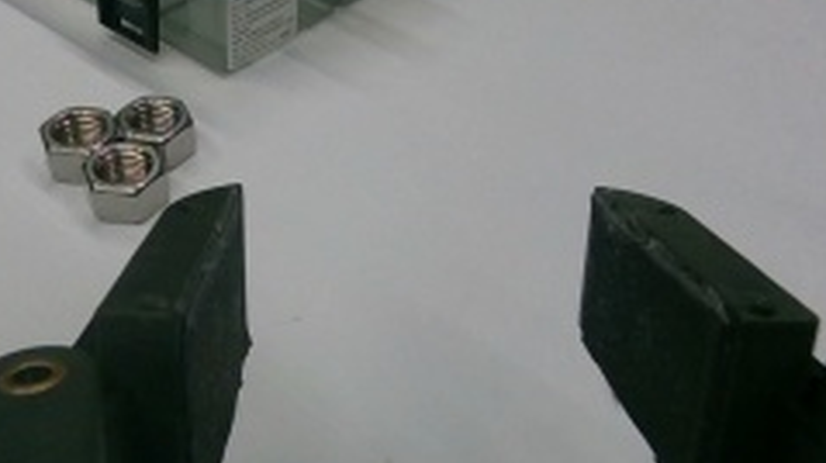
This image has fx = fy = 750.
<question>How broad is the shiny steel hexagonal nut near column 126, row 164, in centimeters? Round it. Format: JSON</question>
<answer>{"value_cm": 2}</answer>
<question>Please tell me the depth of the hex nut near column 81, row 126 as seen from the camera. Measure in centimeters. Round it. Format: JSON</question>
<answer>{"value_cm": 22}</answer>
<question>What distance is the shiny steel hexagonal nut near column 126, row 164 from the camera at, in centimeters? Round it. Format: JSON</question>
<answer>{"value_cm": 21}</answer>
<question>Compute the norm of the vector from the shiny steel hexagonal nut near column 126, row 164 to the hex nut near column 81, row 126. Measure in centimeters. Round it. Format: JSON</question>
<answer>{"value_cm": 2}</answer>
